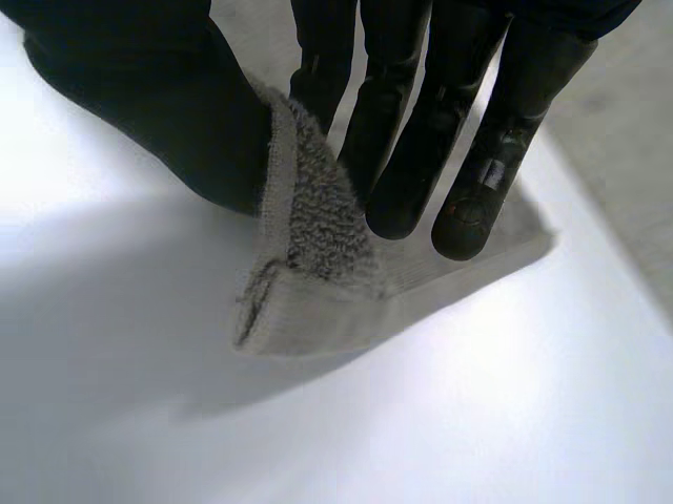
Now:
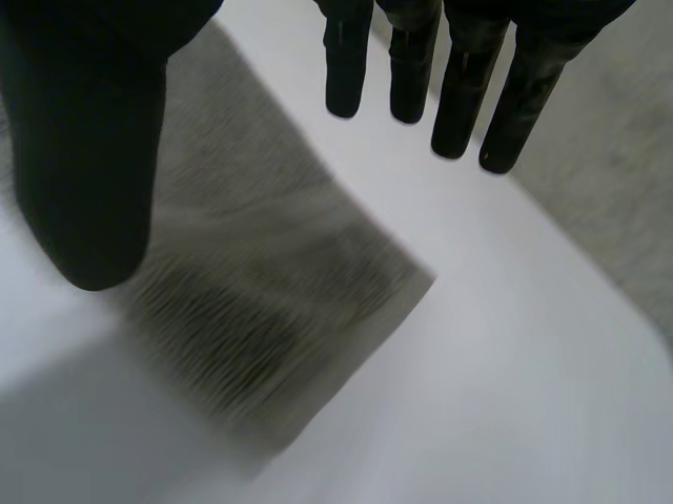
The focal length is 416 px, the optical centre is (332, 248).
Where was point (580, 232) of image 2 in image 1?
[659, 283]
